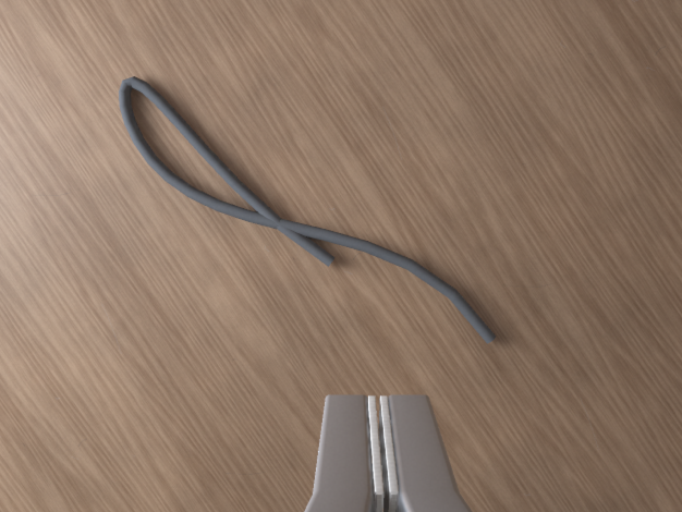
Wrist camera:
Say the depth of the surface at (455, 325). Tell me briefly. I'd estimate 30.1 centimetres.
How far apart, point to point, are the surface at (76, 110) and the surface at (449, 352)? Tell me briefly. Looks like 21.8 centimetres.
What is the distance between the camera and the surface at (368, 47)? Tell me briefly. Around 29.4 centimetres.
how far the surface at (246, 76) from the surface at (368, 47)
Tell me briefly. Around 6.0 centimetres.
